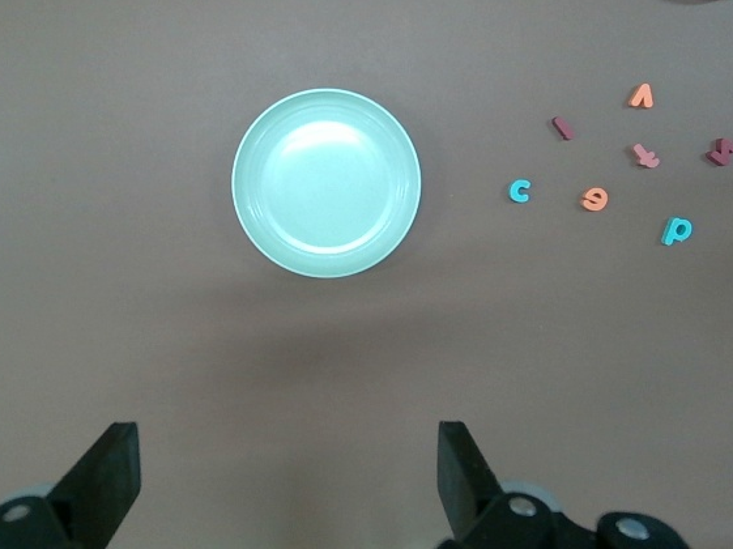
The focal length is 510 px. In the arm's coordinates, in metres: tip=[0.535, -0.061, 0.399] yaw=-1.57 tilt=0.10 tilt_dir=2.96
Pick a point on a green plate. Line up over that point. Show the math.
Green plate: at (327, 179)
Going straight down, the gripper lands at: (318, 230)
Offset right in the picture ~ 0.011 m
Offset up in the picture ~ 0.055 m
Picture right, in the arm's axes = (cos(yaw), sin(yaw)) = (cos(-1.57), sin(-1.57)) = (0.001, -1.000)
Picture up, in the arm's axes = (-sin(yaw), cos(yaw)) = (1.000, 0.001)
Move = offset right * picture right + offset up * picture up = 0.011 * (0.001, -1.000) + 0.055 * (1.000, 0.001) = (0.055, -0.011) m
New position = tip + move = (0.535, -0.061) + (0.055, -0.011) = (0.590, -0.072) m
Length of the move = sqrt(0.055**2 + (-0.011)**2) = 0.056 m
Lined up before the move (within 0.02 m)? 0.056 >= 0.02, so no
